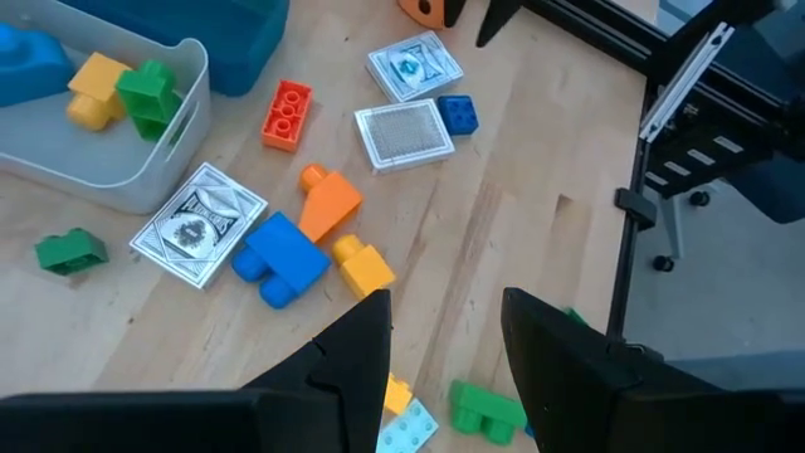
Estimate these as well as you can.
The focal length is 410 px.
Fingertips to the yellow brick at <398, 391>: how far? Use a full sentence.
The distance separating the yellow brick at <398, 391> from the fingertips is 244mm.
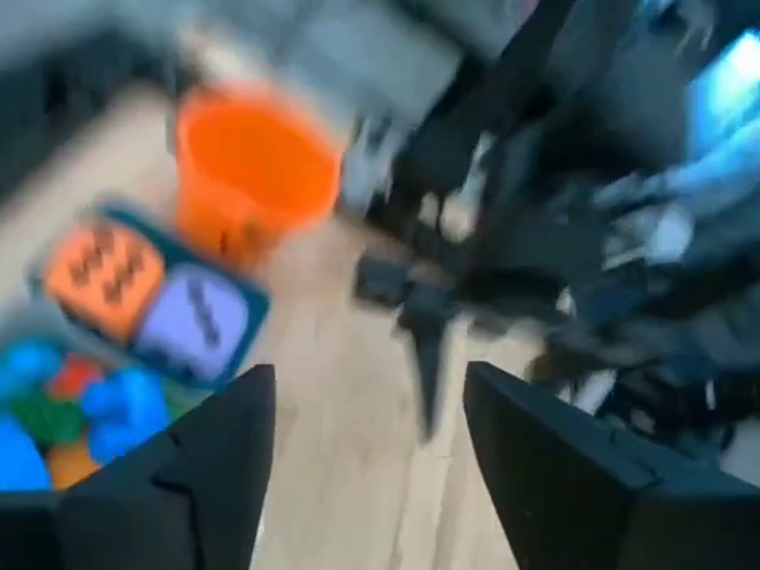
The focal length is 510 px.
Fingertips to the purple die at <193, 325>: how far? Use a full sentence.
The distance separating the purple die at <193, 325> from the fingertips is 341mm.
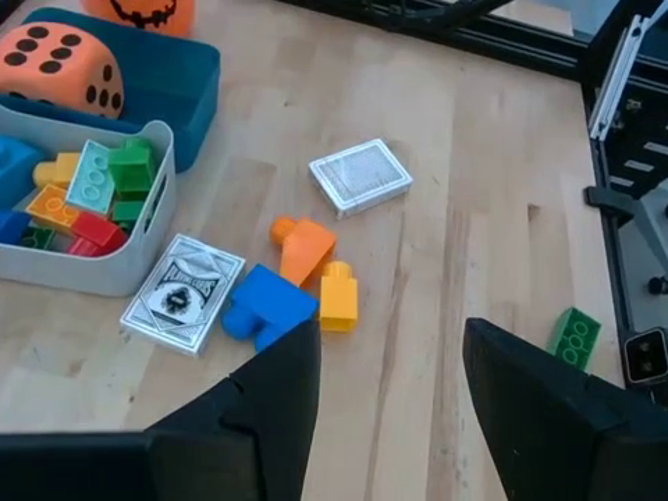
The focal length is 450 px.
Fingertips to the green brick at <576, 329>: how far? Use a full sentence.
The distance separating the green brick at <576, 329> from the fingertips is 373mm.
